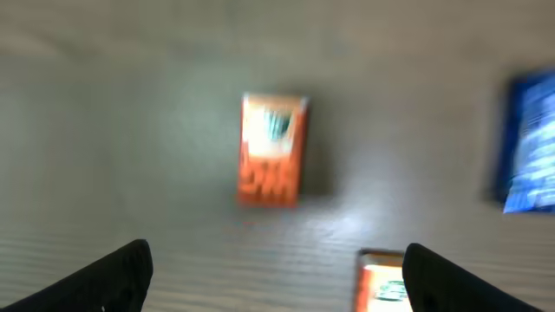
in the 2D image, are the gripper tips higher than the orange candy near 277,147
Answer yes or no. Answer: No.
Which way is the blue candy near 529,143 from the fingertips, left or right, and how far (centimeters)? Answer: 13.4 right
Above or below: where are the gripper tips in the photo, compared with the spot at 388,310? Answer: Above.
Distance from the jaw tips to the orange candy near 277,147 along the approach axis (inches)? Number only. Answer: 3.2
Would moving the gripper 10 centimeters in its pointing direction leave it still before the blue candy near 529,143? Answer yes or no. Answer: No.
